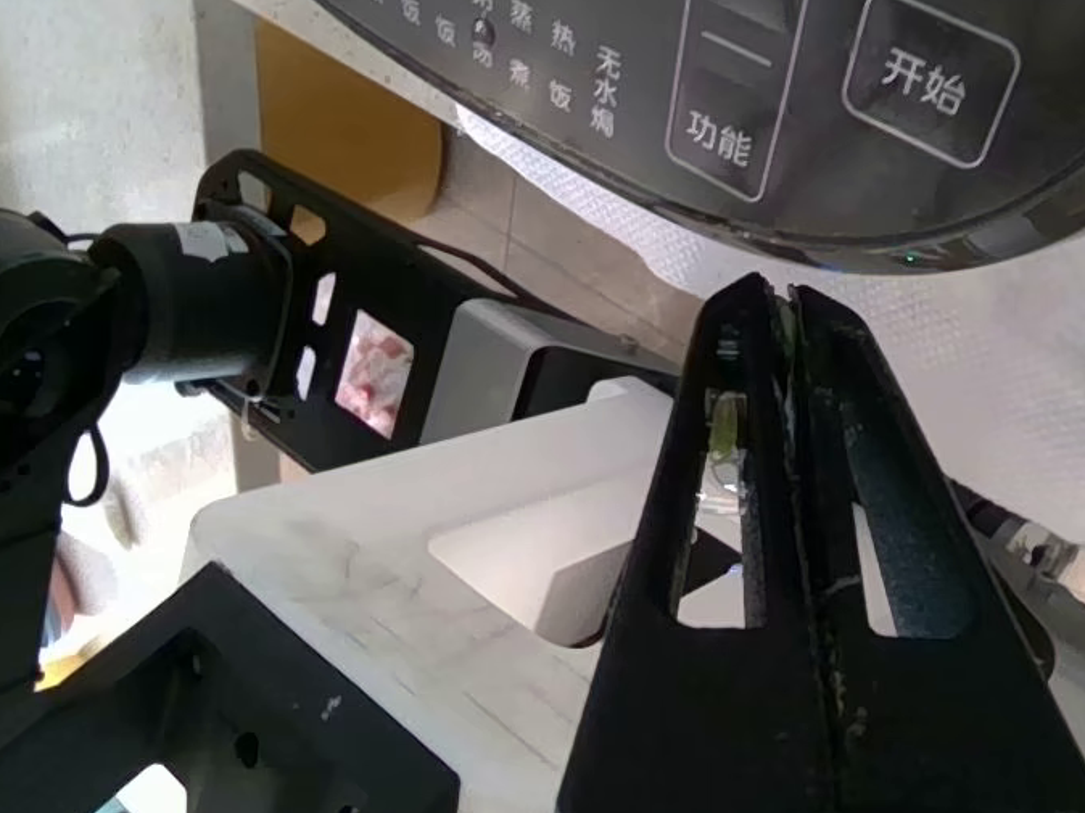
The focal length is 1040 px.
The width of the button panel at pixel column 873, row 21 is 22 mm.
